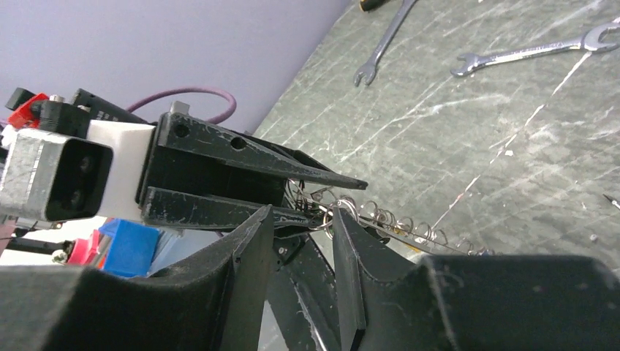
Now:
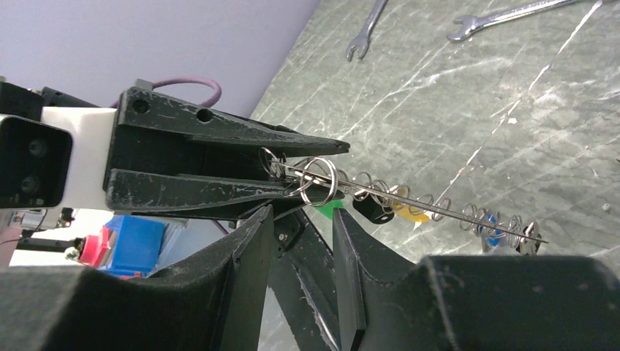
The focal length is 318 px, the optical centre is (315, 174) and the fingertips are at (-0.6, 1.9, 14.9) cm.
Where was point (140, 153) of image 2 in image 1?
[173, 172]
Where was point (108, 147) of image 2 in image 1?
[143, 163]
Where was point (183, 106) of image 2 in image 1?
[219, 133]
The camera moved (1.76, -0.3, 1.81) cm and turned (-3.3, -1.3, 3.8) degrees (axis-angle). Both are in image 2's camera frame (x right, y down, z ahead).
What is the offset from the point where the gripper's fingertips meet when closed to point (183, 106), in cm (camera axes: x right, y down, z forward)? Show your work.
Match in image 1: (219, 133)
Lens distortion: small
With the camera's turn undone = (219, 133) rotated by (3.3, 1.3, -3.8) degrees = (223, 121)
Shift in x = 223 - 183 = 40 px
Pixels from centre = 223 - 315 = -92 px
Depth = (focal length × move right - pixels from centre × move ahead) / shift = (318 × 1.76 - (-92) × 1.81) / 40 = (559.68 - (-166.52)) / 40 = 726.2 / 40 = 18.2 cm
Right of the camera = (x - centre x) × depth / focal length = (183 - 315) × 18.2 / 318 = -7.6 cm
Down from the camera = (y - centre y) × depth / focal length = (106 - 174) × 18.2 / 318 = -3.9 cm
Offset = (right, down, depth) - fingertips = (-7.6, -3.9, 18.2) - (-0.6, 1.9, 14.9) = (-7.0, -5.8, 3.3) cm
Between the fingers? no
